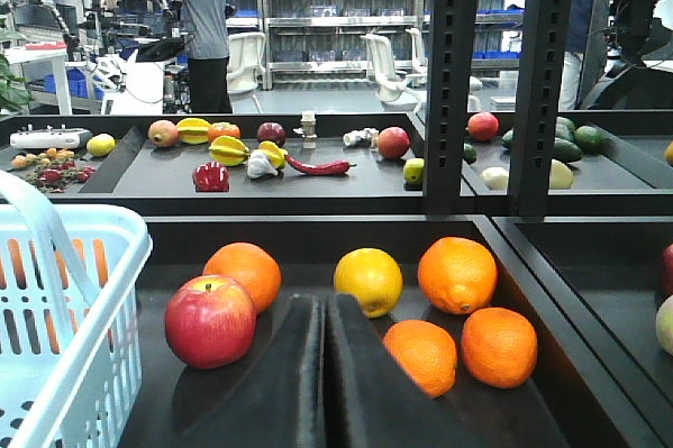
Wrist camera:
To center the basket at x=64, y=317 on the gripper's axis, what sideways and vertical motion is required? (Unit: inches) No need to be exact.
It's 8 inches left and 7 inches down in the gripper's frame.

